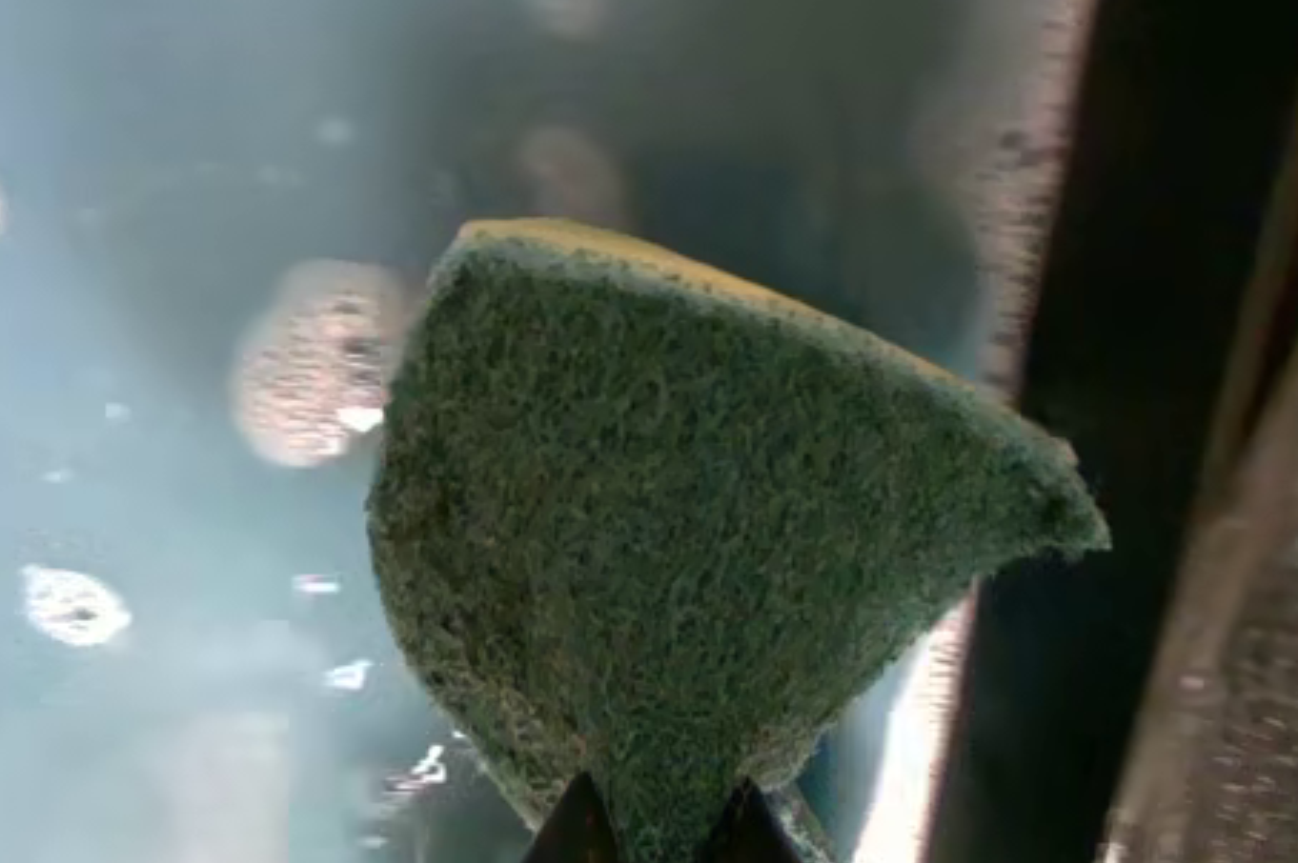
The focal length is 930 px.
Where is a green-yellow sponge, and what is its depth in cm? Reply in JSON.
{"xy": [684, 555], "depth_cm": 8.8}
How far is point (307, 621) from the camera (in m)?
0.124
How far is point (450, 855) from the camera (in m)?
0.134
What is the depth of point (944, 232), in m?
0.110
